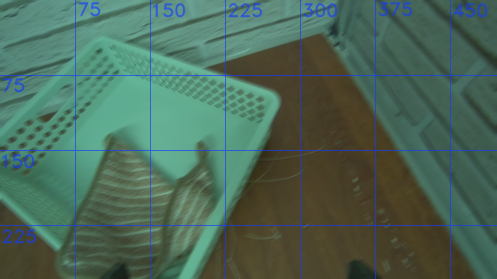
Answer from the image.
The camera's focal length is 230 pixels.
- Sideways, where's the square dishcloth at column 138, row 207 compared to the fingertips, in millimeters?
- Left 144 millimeters.
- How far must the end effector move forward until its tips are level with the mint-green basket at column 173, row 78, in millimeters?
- 310 millimeters.
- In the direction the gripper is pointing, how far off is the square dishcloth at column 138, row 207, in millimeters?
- 176 millimeters.
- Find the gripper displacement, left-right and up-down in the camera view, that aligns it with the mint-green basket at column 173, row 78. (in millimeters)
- Left 117 millimeters, up 21 millimeters.
